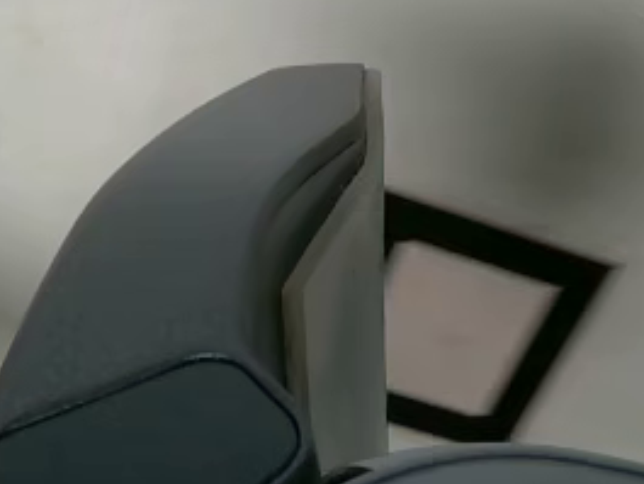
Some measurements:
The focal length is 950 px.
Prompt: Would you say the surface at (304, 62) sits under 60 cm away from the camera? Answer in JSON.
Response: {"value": true}

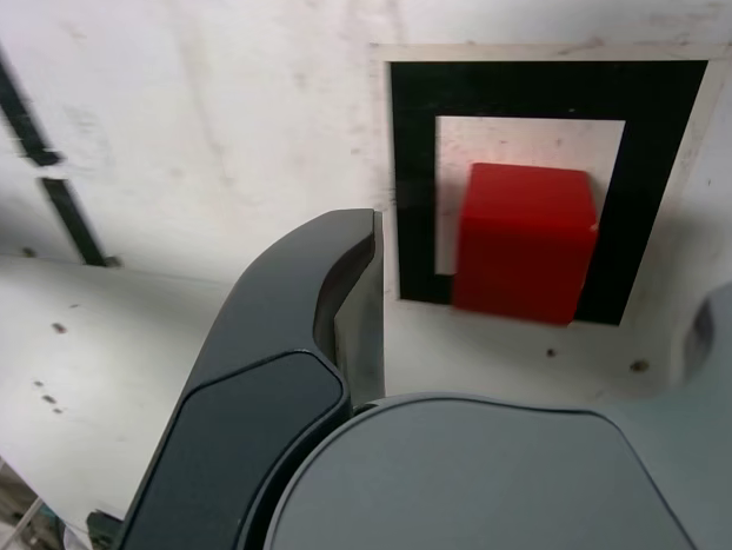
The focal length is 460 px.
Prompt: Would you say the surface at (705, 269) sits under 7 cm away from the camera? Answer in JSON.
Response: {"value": false}

